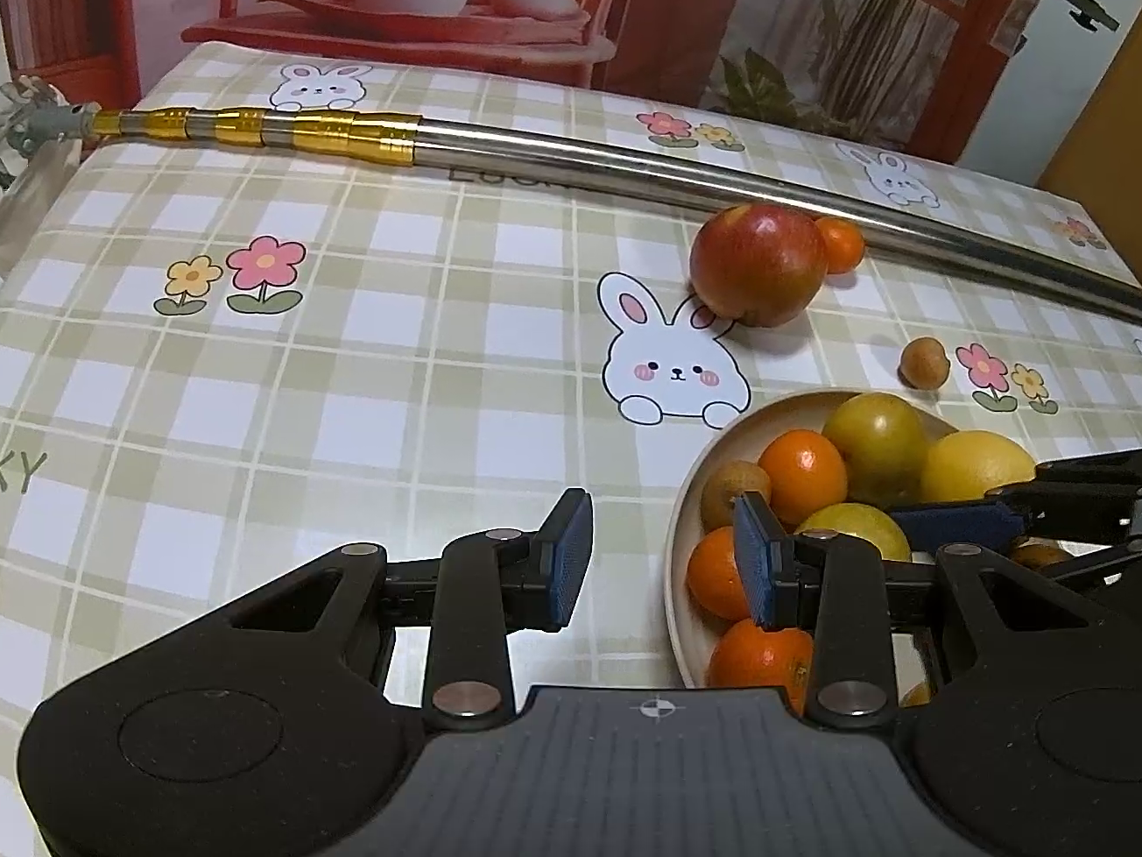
So how far away from us is the red apple at <757, 258> in this picture? (Unit: millimeters)
305mm

What's the camera's distance to the brown fruit at <922, 360>? (Unit: millimeters)
331mm

the red apple at <757, 258>, width
(Unit: millimeters)
68mm

How far is the bowl at <694, 629> from me, looking through this camera? (Unit: millimeters)
206mm

